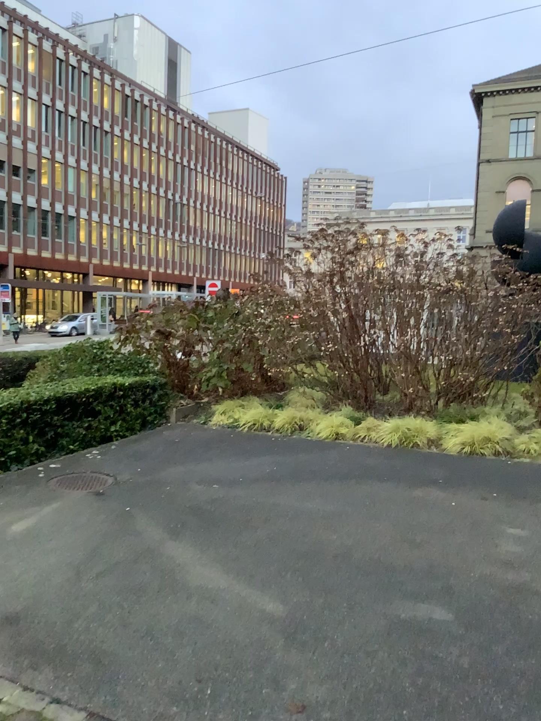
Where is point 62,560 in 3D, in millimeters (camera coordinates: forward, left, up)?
(3941, 1363, -1367)

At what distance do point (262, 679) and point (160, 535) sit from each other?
1.92 meters

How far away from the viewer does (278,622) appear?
10.4 ft

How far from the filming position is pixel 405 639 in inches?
118

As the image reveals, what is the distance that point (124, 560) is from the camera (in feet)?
12.9

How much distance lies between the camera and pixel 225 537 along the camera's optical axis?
4375 mm

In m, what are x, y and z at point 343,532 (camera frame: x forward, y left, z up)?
(4.50, -0.56, -1.35)

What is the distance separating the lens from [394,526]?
461cm

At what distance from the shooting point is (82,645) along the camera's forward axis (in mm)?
2904

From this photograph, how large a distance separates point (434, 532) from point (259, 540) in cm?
132

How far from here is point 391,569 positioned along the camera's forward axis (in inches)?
152

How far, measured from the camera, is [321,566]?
3895mm

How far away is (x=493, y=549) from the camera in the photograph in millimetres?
4199

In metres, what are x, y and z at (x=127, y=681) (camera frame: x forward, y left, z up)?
(2.61, 0.62, -1.43)
